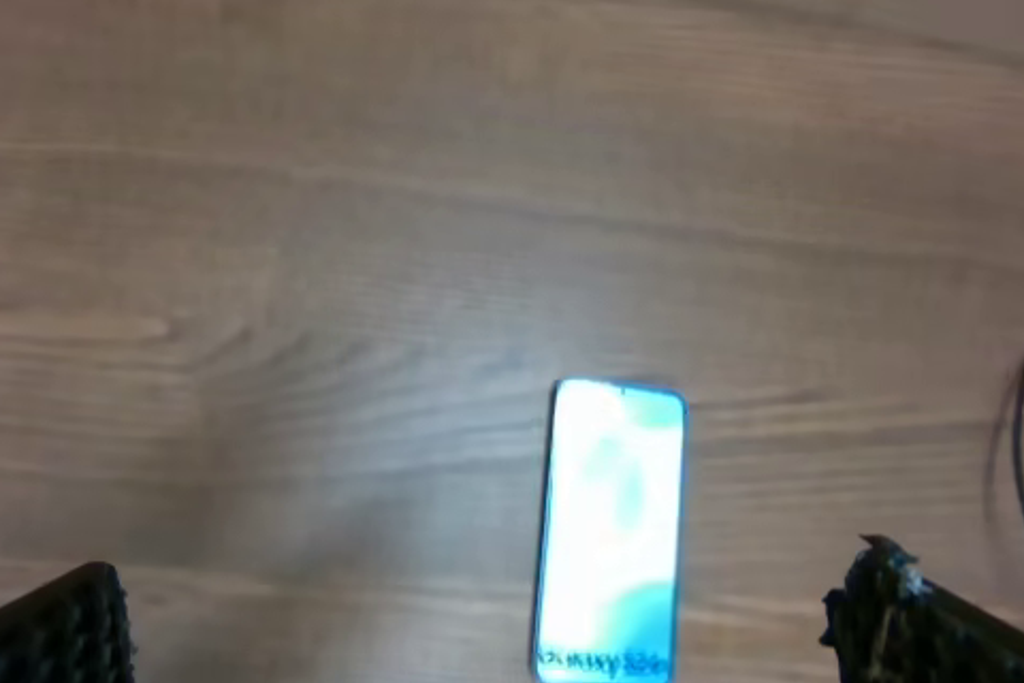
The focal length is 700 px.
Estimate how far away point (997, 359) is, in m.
0.44
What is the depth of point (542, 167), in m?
0.41
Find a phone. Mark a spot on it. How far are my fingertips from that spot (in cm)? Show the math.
Where the fingertips would meet: at (457, 601), depth ≈ 9.5 cm
Phone: at (617, 436), depth ≈ 37.4 cm
Forward = object depth - fingertip depth = 37.4 - 9.5 = 27.9 cm
Right of the fingertips ≈ 8.3 cm
Down from the fingertips ≈ 0.9 cm
Straight-line distance = √(forward² + right² + down²) = √(27.9² + 8.3² + 0.9²) = 29.1 cm
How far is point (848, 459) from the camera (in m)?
0.41
